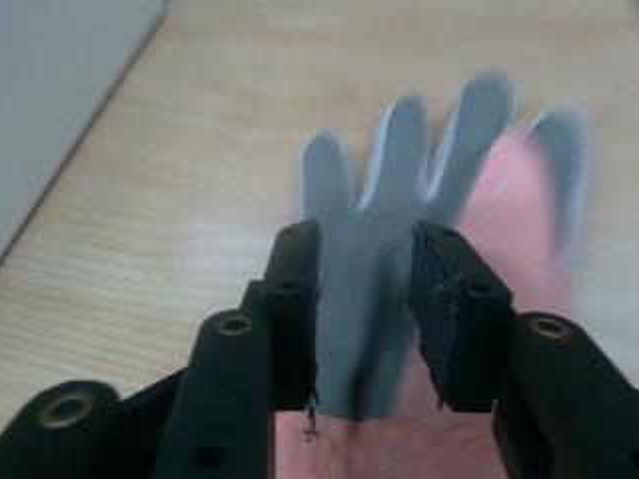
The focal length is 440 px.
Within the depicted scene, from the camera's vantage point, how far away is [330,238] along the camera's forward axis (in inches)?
6.21

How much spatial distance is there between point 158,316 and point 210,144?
97mm

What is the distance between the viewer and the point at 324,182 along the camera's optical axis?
0.572ft

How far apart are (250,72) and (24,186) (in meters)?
0.137

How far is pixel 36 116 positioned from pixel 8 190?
4.1cm

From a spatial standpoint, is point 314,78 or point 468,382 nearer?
point 468,382

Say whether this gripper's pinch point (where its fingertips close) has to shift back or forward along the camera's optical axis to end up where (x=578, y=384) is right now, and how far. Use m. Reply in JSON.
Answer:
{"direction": "back", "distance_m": 0.056}

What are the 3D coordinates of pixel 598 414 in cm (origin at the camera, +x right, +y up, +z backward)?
(3.3, -2.1, -5.1)

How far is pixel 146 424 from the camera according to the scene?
63mm

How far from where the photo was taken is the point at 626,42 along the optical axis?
0.221 meters

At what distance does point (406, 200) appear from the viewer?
167mm

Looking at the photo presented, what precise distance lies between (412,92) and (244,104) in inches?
3.67

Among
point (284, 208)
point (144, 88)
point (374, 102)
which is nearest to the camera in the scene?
point (284, 208)

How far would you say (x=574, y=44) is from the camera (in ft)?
0.743

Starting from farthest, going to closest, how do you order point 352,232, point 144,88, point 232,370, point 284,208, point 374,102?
1. point 144,88
2. point 374,102
3. point 284,208
4. point 352,232
5. point 232,370

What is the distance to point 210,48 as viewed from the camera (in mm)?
276

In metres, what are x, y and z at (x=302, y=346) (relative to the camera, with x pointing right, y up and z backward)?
(-0.003, -0.018, -0.074)

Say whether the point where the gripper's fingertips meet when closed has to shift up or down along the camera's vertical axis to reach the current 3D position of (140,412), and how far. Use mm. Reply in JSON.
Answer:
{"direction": "down", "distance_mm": 18}

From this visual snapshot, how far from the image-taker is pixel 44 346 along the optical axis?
0.193 metres

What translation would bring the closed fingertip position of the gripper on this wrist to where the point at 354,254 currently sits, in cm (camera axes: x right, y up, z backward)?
(0.2, 0.1, -3.6)

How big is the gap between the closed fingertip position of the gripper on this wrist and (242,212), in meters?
0.110

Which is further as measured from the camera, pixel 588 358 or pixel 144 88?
pixel 144 88

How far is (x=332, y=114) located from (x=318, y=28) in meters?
0.074

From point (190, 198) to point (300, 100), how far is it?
81mm

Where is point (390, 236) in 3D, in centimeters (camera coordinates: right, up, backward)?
(2.5, 0.1, -15.4)

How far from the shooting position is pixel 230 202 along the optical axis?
0.703ft

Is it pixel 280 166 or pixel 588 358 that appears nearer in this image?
pixel 588 358
